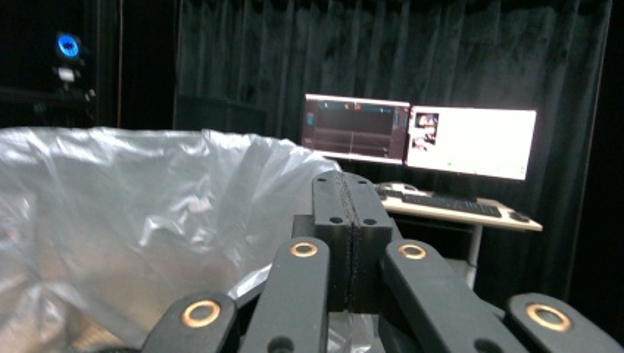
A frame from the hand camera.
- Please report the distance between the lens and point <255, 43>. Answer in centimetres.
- 216.3 cm
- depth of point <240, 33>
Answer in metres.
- 2.180 m
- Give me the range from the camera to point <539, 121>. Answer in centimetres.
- 180.3 cm
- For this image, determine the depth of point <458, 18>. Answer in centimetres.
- 183.8 cm
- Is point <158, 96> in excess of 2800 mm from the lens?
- No
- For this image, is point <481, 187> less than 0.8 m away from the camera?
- No
